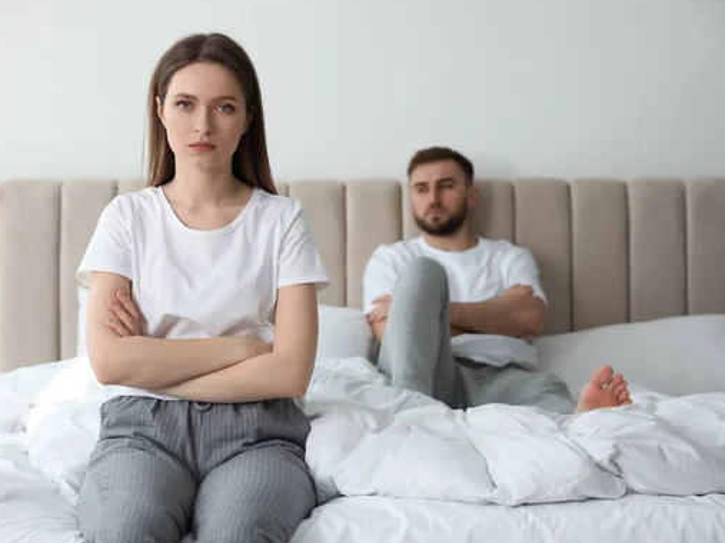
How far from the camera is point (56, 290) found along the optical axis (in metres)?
2.92

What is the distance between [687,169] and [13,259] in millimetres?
2191

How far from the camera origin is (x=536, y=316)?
273cm

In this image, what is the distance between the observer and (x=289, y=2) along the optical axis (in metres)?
3.15

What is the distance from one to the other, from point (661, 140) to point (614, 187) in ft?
1.09

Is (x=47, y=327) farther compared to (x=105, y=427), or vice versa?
(x=47, y=327)

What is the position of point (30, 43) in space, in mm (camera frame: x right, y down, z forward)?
(-1079, -742, 3111)

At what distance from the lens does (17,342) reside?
2.90m

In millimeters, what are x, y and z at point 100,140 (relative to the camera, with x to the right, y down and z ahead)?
(-853, -427, 3126)

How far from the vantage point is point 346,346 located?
2.60 metres

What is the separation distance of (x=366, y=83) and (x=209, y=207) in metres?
1.58

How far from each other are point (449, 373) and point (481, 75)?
48.1 inches

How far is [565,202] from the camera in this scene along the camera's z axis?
119 inches

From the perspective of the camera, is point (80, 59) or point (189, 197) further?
point (80, 59)

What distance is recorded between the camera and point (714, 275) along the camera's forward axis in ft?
10.0

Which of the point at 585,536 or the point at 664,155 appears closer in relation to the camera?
the point at 585,536

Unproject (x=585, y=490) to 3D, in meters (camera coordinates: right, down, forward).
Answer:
(0.34, 0.34, 1.49)

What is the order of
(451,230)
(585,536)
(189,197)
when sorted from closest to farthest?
(585,536), (189,197), (451,230)

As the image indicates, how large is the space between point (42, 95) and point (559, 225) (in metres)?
1.72

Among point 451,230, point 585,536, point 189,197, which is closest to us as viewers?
point 585,536

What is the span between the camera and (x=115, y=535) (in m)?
1.28

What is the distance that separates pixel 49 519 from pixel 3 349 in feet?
5.29

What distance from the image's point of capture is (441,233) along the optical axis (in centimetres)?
288
